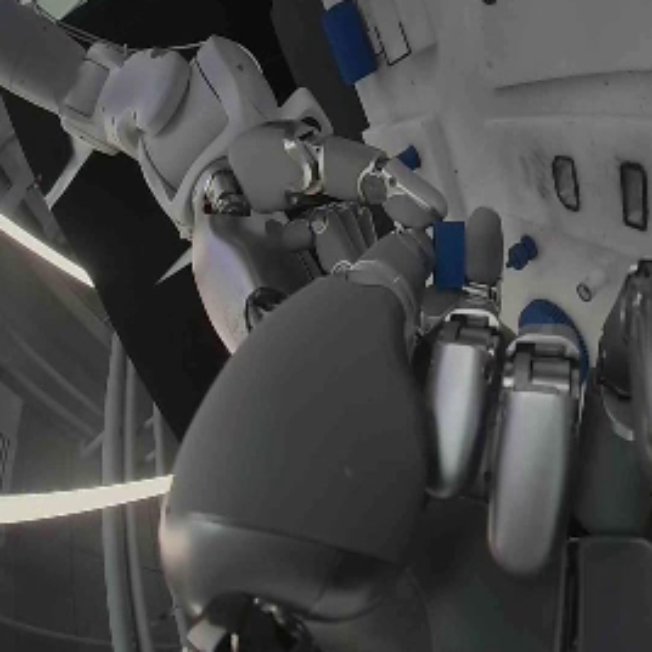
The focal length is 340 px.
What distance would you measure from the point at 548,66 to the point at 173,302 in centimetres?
157.0

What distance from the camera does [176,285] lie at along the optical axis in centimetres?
143.3

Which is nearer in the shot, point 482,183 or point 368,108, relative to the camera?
point 482,183

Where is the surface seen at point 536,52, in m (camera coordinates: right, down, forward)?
(0.081, -0.089, 0.097)

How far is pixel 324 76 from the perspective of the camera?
1.397 feet

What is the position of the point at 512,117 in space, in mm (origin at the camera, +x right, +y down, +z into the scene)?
(93, -86, 139)

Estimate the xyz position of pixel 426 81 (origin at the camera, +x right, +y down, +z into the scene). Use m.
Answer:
(0.066, -0.137, 0.198)

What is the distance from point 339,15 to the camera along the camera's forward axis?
8.76 inches

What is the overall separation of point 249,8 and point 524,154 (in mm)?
1562

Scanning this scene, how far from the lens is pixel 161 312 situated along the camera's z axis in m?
1.484

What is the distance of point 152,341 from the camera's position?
4.991 feet

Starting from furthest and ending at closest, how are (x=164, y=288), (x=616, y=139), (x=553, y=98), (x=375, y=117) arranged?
(x=164, y=288), (x=375, y=117), (x=553, y=98), (x=616, y=139)

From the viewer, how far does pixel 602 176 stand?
0.095 m

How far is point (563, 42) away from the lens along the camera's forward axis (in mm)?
83

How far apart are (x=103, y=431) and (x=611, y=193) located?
3.427m

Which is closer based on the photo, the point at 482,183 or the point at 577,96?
the point at 577,96

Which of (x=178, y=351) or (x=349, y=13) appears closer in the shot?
(x=349, y=13)

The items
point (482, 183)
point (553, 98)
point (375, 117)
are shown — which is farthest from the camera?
point (375, 117)

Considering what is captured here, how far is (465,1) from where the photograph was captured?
0.118m

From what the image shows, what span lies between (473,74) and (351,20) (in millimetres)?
130

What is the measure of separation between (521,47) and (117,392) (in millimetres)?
3656

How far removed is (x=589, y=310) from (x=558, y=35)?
0.122 meters

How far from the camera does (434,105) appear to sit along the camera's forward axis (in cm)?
20.6
